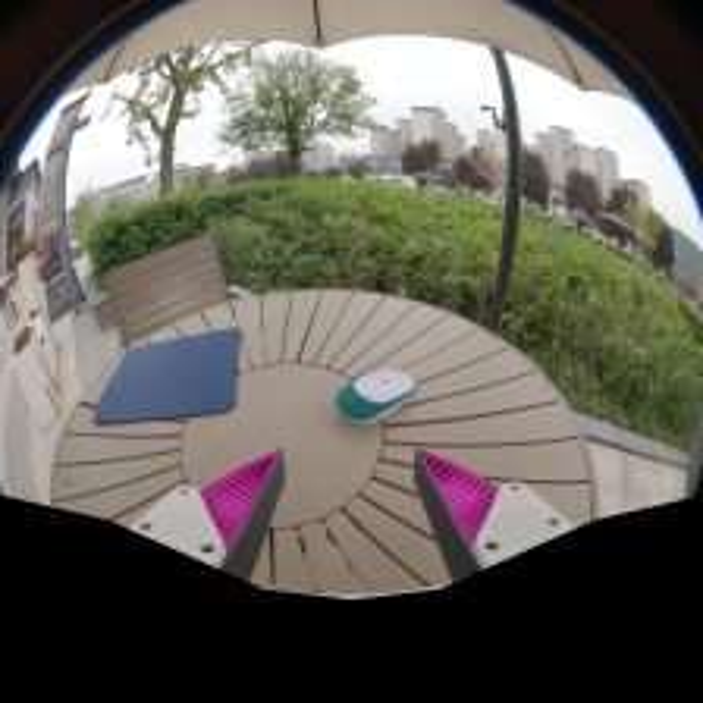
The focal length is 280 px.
**Question:** A curtain drawn sideways across the camera's view hides the small mouse at (368, 400) sooner than the umbrella pole at (509, 224). Was it drawn from the right or left?
**Answer:** left

**Question:** If this scene were split into depth-ordered layers for compositing, would the layer for the umbrella pole at (509, 224) sit above the layer for the small mouse at (368, 400)?
**Answer:** no

**Question:** Sweeping the small mouse at (368, 400) closer to the umbrella pole at (509, 224): fingers go on which side of the small mouse at (368, 400), left or right, in the camera view?
**Answer:** left

**Question:** First claim: the umbrella pole at (509, 224) is nearer the camera than the small mouse at (368, 400). Second claim: the small mouse at (368, 400) is nearer the camera than the umbrella pole at (509, 224). Which is true, the first claim or the second claim?
**Answer:** the second claim

**Question:** In a NumPy image array indexed as img[row, col] with row 0 at the top, is the row index of the small mouse at (368, 400) smaller than that of the umbrella pole at (509, 224)?
**Answer:** no

